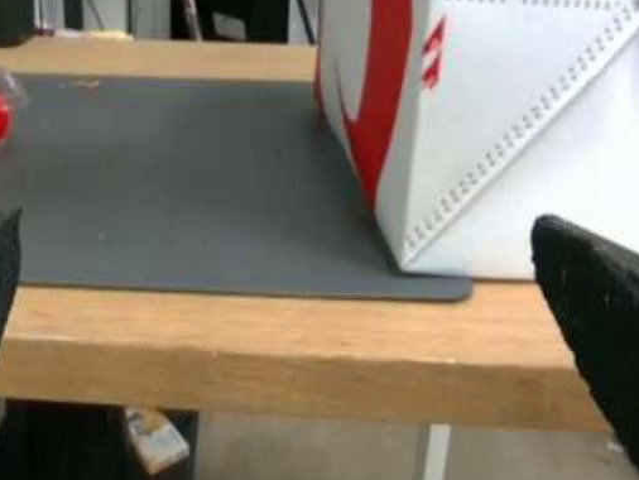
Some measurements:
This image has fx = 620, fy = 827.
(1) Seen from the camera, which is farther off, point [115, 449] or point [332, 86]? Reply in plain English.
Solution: I think point [115, 449].
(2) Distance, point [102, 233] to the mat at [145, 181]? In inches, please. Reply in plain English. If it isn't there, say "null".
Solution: Around 2.8 inches.
